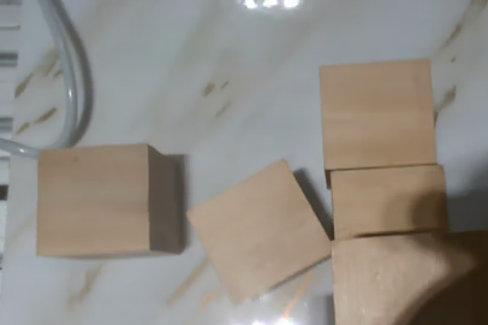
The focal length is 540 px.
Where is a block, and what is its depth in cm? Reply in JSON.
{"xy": [257, 228], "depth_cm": 28.6}
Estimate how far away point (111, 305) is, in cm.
34.1
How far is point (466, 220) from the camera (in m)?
0.34
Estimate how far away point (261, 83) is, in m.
0.36
